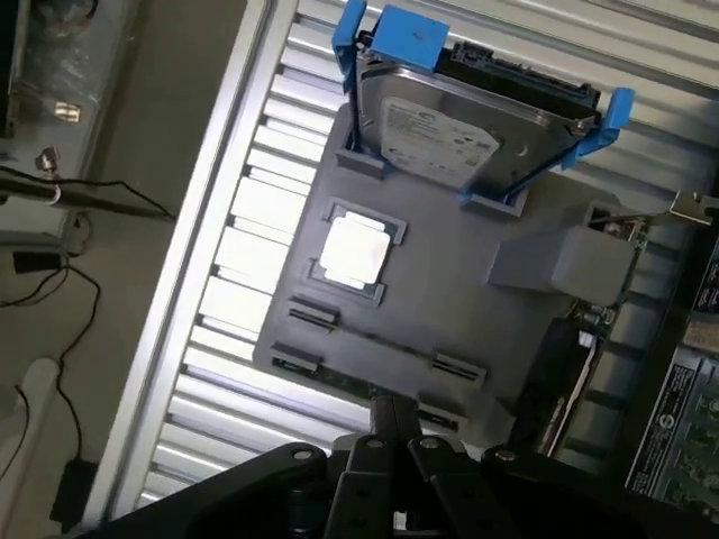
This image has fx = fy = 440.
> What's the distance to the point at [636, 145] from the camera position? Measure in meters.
0.324 m
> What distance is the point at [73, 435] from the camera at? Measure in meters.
1.217 m
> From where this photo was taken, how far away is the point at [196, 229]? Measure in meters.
0.338 m
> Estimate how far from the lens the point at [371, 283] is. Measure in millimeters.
310 mm
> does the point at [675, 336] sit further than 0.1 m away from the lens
yes
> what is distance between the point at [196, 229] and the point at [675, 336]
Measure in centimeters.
35.7 cm
